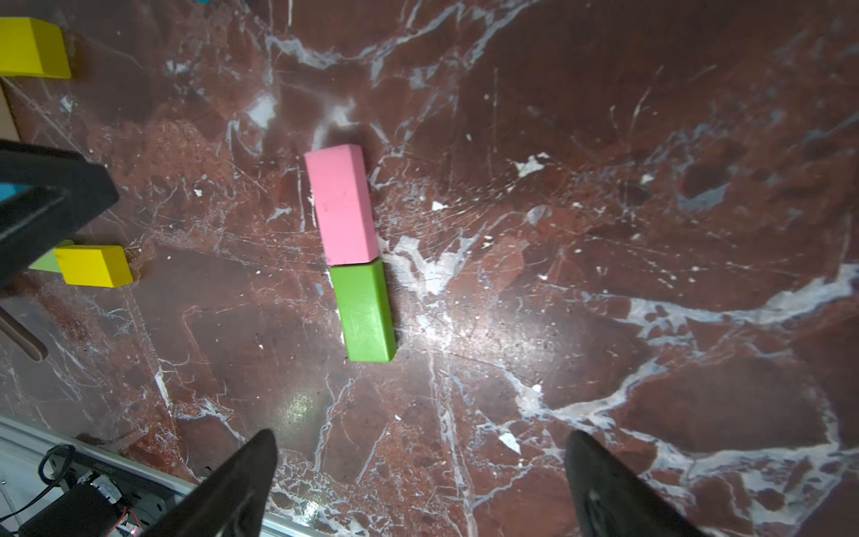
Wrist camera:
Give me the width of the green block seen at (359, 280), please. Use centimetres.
Just about 3.2 cm.
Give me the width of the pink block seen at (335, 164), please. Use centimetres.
Just about 3.1 cm.
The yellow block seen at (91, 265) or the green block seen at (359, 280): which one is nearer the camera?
The nearer one is the green block.
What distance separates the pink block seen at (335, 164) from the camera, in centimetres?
16.3 cm, roughly.
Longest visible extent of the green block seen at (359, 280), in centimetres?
around 6.0 cm
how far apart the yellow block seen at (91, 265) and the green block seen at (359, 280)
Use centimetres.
I get 24.0 cm.
